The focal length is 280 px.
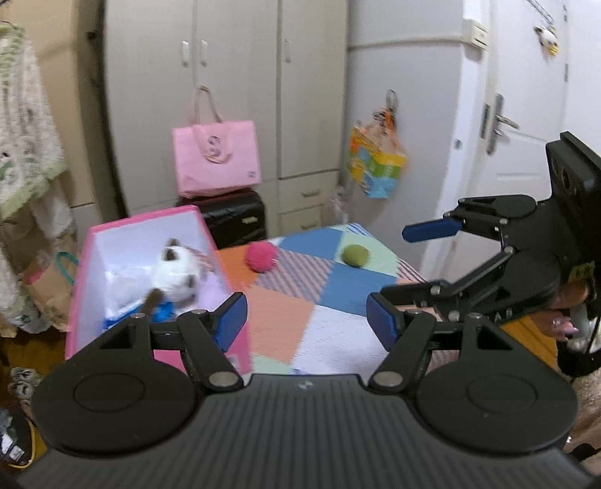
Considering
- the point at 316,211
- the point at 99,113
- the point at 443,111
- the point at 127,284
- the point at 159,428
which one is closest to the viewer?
the point at 159,428

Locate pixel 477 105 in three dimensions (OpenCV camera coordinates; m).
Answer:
(0.577, -0.423, 0.731)

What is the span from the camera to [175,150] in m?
0.92

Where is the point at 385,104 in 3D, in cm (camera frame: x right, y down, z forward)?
(33.6, -52.2, 103.0)

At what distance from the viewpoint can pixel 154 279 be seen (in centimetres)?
33.0

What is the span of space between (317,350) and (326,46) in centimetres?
122.8

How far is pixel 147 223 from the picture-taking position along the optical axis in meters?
0.44

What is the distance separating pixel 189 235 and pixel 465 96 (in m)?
0.87

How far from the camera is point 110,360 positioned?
5.6 cm

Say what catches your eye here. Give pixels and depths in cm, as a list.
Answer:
- pink ball (261, 257): 49.0 cm
- counter (301, 320): 40.7 cm

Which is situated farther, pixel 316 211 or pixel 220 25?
pixel 316 211

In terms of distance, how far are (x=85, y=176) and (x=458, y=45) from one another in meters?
1.49

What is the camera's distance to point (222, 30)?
0.84 m

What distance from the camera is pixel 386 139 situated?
101.7cm

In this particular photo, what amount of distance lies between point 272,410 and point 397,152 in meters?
1.06

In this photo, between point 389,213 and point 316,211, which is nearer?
point 389,213

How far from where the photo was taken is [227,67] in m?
0.93

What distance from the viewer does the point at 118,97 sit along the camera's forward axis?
2.556 feet
